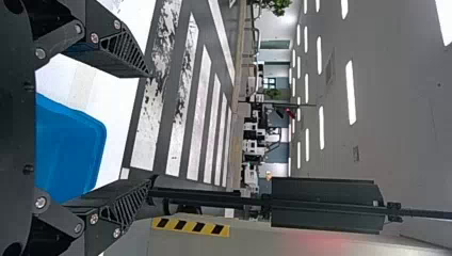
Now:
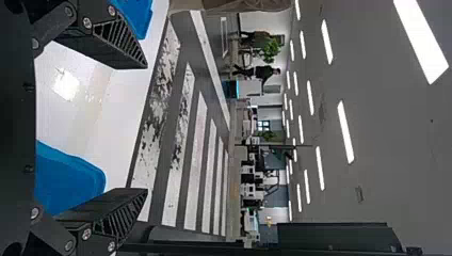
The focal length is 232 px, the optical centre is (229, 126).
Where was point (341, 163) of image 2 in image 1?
[343, 124]
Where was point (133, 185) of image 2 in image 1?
[138, 137]
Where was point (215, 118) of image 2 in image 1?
[220, 75]
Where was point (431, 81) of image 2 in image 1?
[447, 43]
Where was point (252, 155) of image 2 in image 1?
[255, 112]
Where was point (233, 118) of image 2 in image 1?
[238, 75]
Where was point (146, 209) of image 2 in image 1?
[150, 159]
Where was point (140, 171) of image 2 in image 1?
[143, 124]
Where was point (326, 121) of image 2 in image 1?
[333, 81]
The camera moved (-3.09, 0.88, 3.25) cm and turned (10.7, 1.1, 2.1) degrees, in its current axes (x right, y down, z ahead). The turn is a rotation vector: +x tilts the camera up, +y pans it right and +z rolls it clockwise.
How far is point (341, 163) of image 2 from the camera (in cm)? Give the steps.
In image 1: (343, 124)
Lens distortion: small
Without the rotation = (343, 124) rotated by (-10.7, -1.1, -2.1) degrees = (340, 163)
Shift in x = 340 - 341 = -1 px, too small to triangulate
Depth ≈ 498.2 cm
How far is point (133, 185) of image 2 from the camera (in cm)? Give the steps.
In image 1: (138, 137)
Lens distortion: small
Without the rotation = (138, 137) rotated by (-10.7, -1.1, -2.1) degrees = (131, 185)
Shift in x = 131 - 133 = -2 px, too small to triangulate
Depth ≈ 194.1 cm
